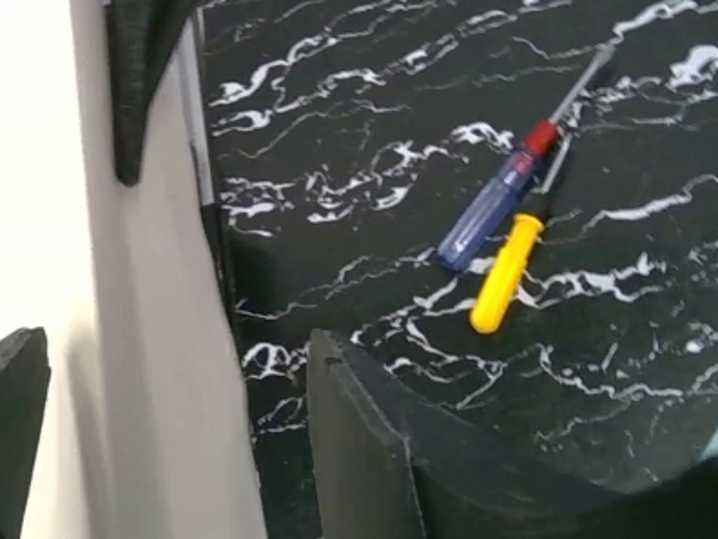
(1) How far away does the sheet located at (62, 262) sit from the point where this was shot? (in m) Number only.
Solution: 0.153
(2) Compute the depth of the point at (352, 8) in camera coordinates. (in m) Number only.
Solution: 0.684
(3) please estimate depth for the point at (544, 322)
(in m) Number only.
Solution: 0.528
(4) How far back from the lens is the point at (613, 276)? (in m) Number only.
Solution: 0.528
